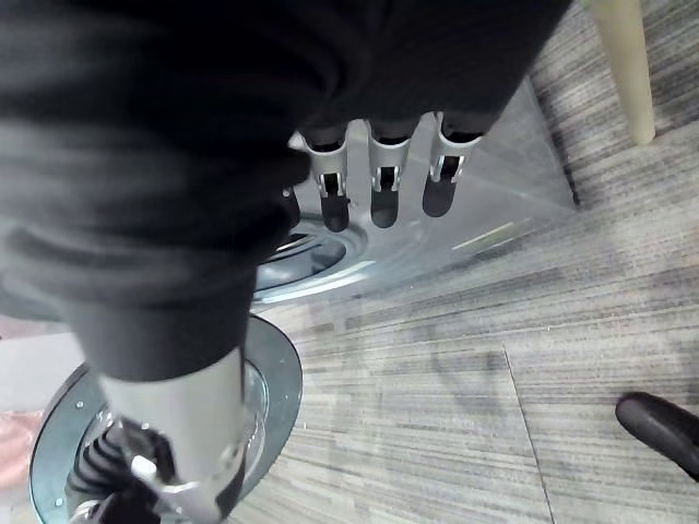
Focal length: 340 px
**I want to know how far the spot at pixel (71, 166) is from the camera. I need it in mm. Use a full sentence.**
The spot at pixel (71, 166) has a depth from the camera of 50 mm.

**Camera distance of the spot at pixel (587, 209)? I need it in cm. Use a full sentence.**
Looking through the camera, the spot at pixel (587, 209) is about 50.3 cm away.

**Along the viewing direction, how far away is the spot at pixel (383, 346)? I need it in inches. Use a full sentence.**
Along the camera's viewing axis, the spot at pixel (383, 346) is 31.3 in out.

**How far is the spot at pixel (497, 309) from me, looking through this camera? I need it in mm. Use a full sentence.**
In camera coordinates, the spot at pixel (497, 309) has a depth of 600 mm.

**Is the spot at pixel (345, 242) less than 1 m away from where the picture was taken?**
Yes

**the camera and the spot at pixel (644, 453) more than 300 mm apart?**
Yes

